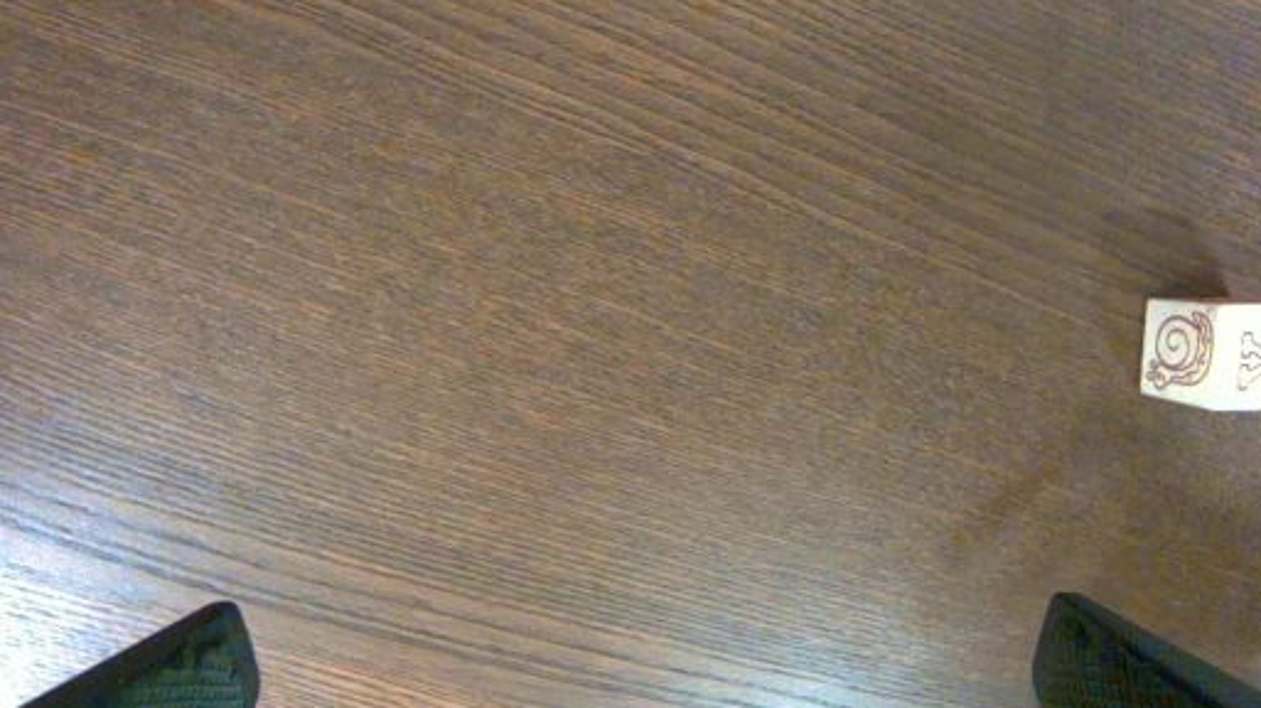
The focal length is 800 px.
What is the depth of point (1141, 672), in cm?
7.6
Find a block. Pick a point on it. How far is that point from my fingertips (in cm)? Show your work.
Where the fingertips would meet: pixel (643, 642), depth ≈ 9.5 cm
Block: pixel (1225, 350), depth ≈ 22.2 cm
Ahead = object depth − fingertip depth = 22.2 − 9.5 = 12.7 cm
Right of the fingertips ≈ 16.3 cm
Down from the fingertips ≈ -3.7 cm
Straight-line distance = √(ahead² + right² + down²) = √(12.7² + 16.3² + (-3.7)²) = 21.0 cm
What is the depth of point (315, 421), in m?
0.232
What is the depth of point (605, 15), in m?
0.225
